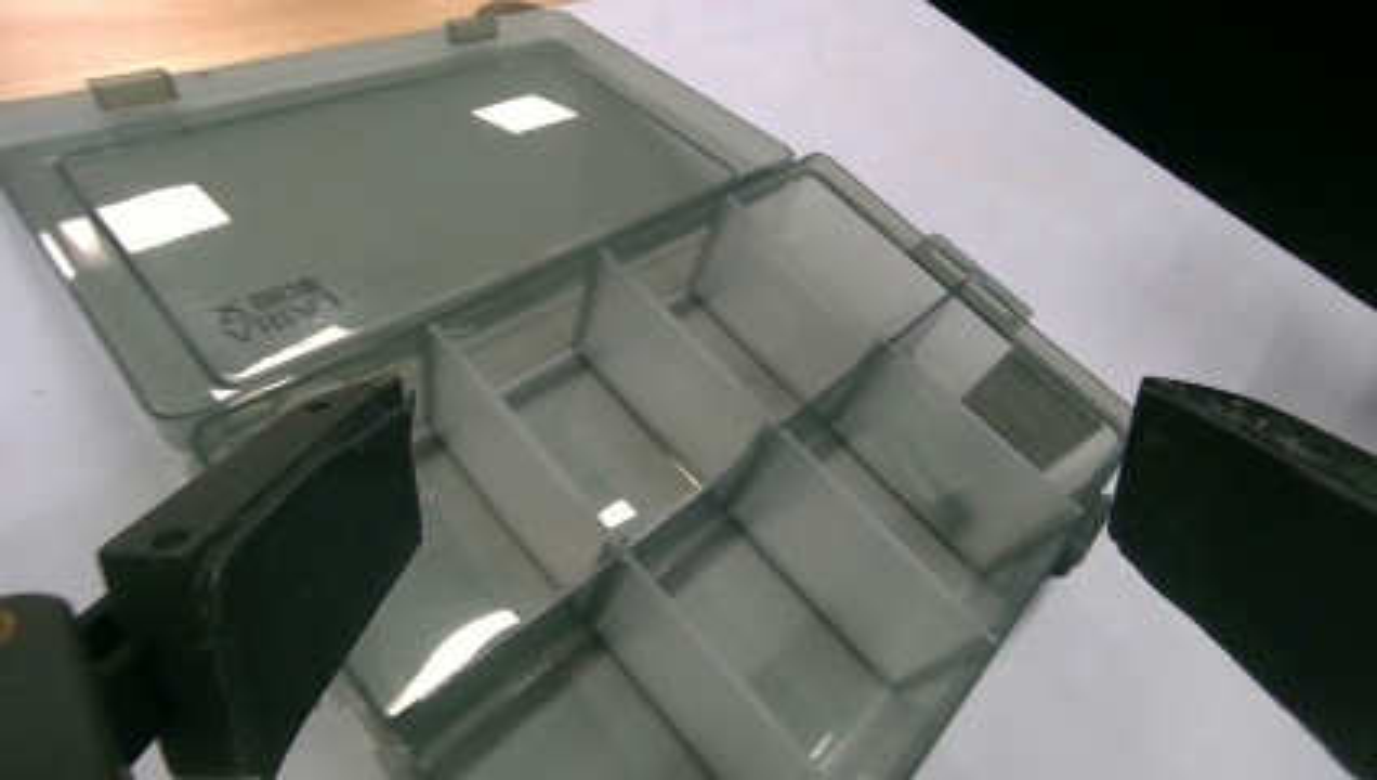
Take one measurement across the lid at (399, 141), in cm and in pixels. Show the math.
Actual size ≈ 22.2 cm
Opposite edges: (65, 275), (623, 52)
Size in the image = √((623 - 65)² + (275 - 52)²) = 601 px
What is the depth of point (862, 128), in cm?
33.6
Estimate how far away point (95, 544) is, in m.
0.149
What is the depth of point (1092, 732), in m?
0.187
